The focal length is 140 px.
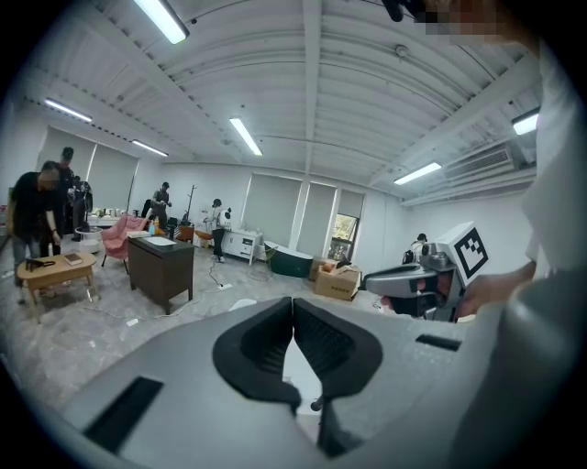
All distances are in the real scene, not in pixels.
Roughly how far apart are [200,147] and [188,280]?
403.4 centimetres

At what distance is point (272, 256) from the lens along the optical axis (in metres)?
3.320

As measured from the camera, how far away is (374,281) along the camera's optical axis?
17.3 centimetres

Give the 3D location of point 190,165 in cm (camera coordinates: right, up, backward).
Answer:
(-380.1, 247.5, -416.4)

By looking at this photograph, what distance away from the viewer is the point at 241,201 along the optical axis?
412.0 cm

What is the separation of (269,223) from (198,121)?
3.097 metres

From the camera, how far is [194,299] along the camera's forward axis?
1.576m

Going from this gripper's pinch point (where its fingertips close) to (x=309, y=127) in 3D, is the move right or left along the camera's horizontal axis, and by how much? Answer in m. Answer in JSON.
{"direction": "right", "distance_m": 0.265}

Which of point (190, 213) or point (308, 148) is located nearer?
point (308, 148)

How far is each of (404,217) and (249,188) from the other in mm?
5045

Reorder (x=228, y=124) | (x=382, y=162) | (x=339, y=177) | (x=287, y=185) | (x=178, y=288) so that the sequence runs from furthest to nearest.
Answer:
(x=287, y=185) > (x=339, y=177) > (x=382, y=162) > (x=228, y=124) > (x=178, y=288)

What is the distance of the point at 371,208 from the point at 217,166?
5.215 m

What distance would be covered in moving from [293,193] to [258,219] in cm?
135.3

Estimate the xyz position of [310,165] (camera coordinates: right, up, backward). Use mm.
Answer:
(512, 1895, -3699)

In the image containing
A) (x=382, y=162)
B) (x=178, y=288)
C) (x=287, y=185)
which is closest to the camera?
(x=178, y=288)

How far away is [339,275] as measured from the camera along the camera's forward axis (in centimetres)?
255.5

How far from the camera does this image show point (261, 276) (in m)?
3.010

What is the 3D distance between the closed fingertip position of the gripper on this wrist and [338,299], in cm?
296.3

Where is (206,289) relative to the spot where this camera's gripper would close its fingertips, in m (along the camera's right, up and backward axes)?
(-1.378, -0.869, -1.802)

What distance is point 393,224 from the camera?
3.772m

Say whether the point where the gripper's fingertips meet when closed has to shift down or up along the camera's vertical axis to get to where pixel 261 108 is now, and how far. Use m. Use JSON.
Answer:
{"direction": "up", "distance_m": 2.026}

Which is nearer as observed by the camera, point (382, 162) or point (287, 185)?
point (382, 162)

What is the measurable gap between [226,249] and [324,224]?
292.1 cm

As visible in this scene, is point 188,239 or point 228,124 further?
point 188,239

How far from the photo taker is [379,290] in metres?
0.165

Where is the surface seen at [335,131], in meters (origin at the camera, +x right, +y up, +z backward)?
(0.756, 1.778, -2.074)

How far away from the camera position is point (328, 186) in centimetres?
404.6
